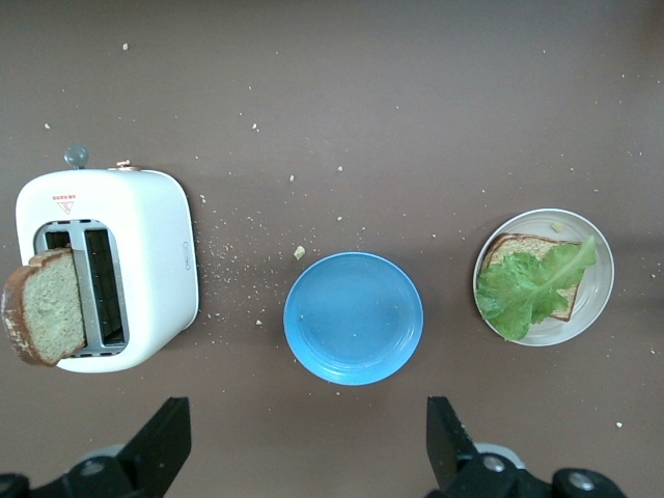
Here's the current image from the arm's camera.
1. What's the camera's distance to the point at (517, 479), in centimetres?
9.8 cm
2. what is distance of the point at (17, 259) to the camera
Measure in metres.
0.582 m
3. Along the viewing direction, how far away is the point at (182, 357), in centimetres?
60.6 cm
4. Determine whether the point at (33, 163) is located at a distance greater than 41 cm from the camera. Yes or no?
yes
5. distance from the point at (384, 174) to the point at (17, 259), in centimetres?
54.6 cm
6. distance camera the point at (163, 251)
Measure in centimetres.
46.7 cm
